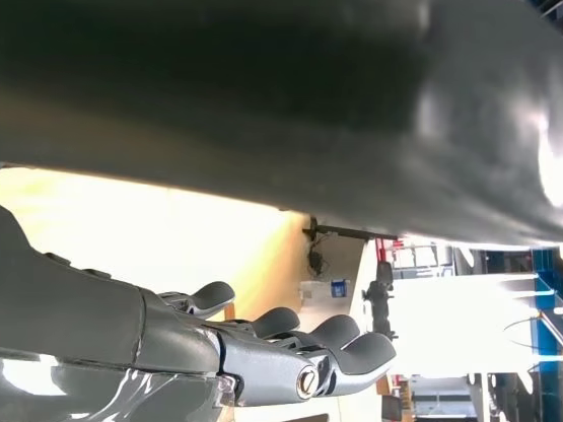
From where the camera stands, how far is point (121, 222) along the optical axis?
591mm

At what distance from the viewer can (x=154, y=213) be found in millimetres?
668

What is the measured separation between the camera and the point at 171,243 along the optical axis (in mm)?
717

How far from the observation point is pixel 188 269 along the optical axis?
30.15 inches

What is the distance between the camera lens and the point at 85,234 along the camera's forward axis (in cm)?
52.3

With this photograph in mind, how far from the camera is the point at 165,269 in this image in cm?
69.7
